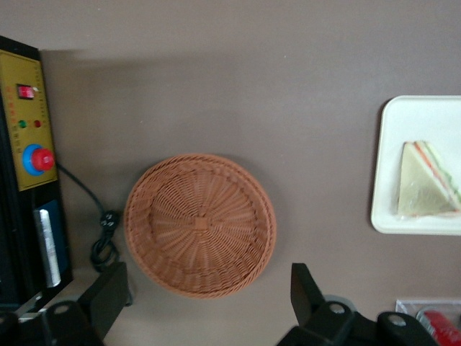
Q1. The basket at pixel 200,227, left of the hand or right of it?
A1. left

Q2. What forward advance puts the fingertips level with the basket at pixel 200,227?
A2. 15.7 in

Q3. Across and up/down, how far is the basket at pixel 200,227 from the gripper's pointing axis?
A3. left by 2.0 in, down by 4.7 in

